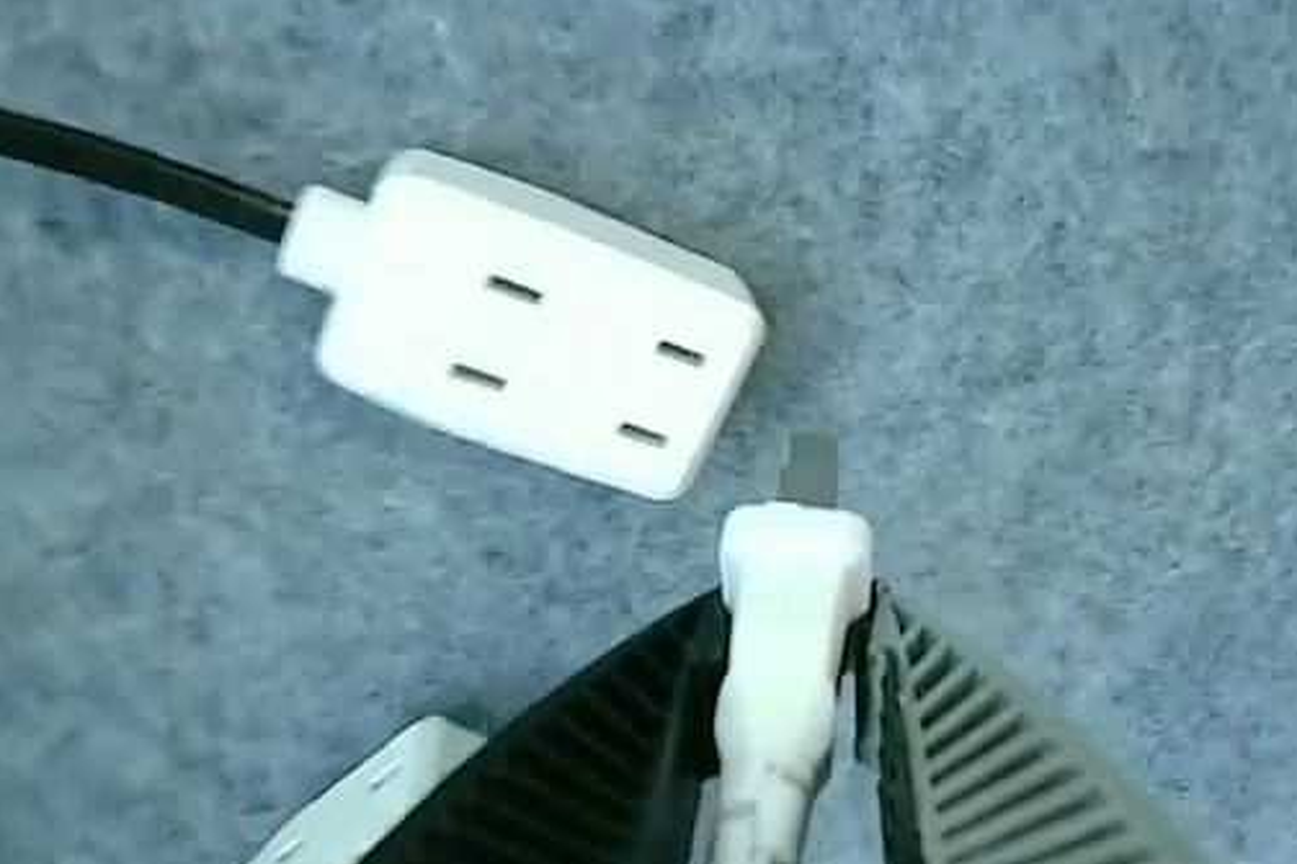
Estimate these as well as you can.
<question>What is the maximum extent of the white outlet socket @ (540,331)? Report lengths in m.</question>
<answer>0.06 m</answer>
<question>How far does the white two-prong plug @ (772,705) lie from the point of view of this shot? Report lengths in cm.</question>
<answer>12 cm</answer>
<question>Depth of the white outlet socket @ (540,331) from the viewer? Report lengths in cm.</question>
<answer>14 cm</answer>
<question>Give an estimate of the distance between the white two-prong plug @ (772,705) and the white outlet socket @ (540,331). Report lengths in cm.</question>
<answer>6 cm</answer>
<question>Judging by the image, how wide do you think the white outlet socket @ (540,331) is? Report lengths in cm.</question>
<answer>3 cm</answer>
